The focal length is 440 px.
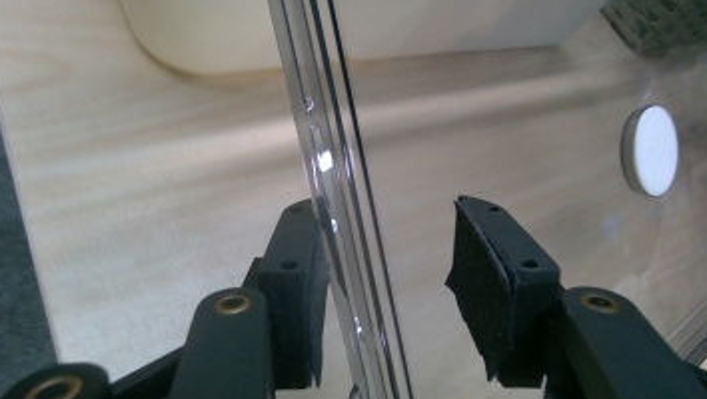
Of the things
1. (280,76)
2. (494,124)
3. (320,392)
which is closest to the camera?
(320,392)

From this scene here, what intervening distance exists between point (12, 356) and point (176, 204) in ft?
2.23

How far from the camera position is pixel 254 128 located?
16.7cm

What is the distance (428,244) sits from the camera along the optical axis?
0.557 ft

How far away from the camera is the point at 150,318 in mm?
120

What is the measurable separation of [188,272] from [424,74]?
0.15 metres

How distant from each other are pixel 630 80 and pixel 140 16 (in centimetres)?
32.7

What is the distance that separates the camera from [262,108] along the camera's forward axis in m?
0.17

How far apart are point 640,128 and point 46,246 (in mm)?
307

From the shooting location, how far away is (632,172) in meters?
0.24

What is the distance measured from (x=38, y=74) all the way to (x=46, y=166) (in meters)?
0.04

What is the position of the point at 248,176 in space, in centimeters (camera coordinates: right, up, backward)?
(-3.8, 0.8, -15.6)

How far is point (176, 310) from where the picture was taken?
124 millimetres

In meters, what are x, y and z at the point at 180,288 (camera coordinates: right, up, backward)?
(-0.051, -0.026, -0.127)

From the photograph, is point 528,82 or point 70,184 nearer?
point 70,184

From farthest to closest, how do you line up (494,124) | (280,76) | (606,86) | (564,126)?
(606,86), (564,126), (494,124), (280,76)

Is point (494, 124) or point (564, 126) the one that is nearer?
point (494, 124)

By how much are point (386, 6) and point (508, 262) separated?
0.453ft

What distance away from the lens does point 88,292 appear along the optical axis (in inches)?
4.66

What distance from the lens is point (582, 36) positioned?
328 mm

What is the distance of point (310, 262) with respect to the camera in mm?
76

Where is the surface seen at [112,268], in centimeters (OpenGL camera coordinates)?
(-6.9, -2.0, -12.3)

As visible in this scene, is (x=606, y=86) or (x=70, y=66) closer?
(x=70, y=66)
